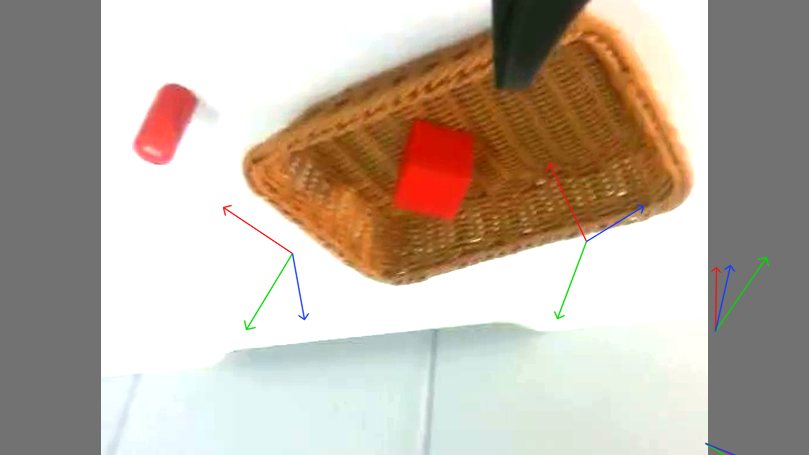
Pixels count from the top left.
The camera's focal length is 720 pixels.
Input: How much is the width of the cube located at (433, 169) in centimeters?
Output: 5.1 centimetres
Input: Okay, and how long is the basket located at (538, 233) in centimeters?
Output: 30.1 centimetres
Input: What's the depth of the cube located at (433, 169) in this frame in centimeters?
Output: 52.1 centimetres
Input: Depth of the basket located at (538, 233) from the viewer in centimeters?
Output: 58.5 centimetres
